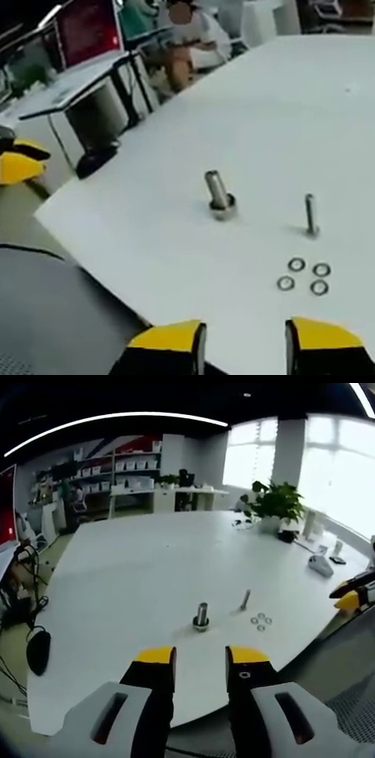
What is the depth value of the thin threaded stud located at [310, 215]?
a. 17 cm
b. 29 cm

b

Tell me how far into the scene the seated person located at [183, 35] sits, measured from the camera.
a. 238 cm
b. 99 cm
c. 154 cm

a

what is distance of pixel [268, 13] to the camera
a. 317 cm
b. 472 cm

a

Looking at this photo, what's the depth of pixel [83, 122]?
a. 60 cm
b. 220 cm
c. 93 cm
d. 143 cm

b

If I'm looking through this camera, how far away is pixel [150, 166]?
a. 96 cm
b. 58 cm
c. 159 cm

b

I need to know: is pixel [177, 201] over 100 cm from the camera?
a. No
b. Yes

a

